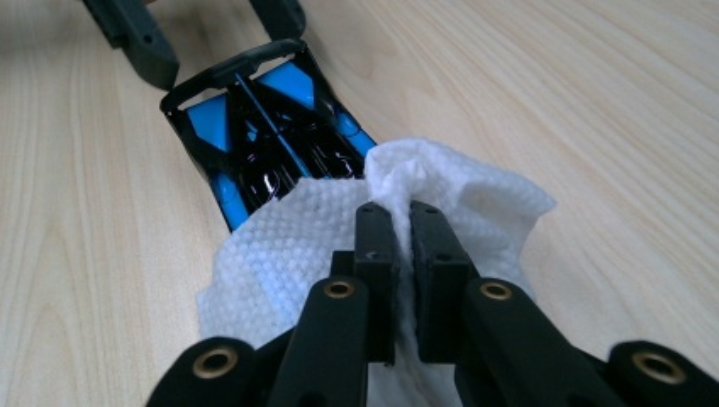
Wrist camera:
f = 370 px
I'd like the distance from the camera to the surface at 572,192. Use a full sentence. From where the picture was taken, the surface at 572,192 is about 5.8 inches away.
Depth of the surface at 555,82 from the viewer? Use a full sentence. Seen from the camera, the surface at 555,82 lies at a depth of 7.1 inches.
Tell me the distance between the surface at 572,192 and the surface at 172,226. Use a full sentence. Measured in 3D, the distance from the surface at 572,192 to the surface at 172,226 is 6.6 inches.
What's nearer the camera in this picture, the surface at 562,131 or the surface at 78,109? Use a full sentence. Looking at the surface at 562,131 and the surface at 78,109, the camera sits closer to the surface at 562,131.
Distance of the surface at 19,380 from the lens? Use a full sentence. Along the camera's viewing axis, the surface at 19,380 is 5.1 inches out.
